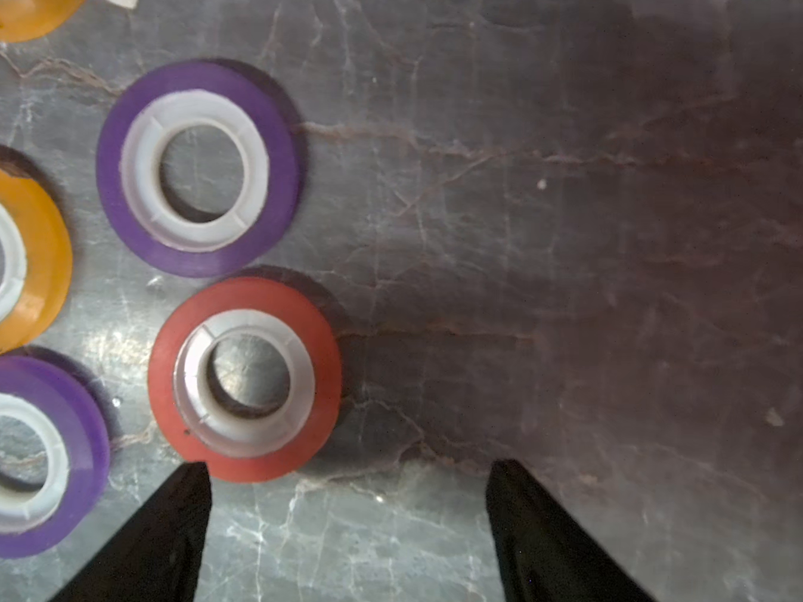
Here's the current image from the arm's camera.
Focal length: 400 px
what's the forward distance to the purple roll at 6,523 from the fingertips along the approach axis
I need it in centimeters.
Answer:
1.0
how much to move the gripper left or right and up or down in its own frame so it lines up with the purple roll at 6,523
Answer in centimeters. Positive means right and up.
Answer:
[-10.0, -3.0]
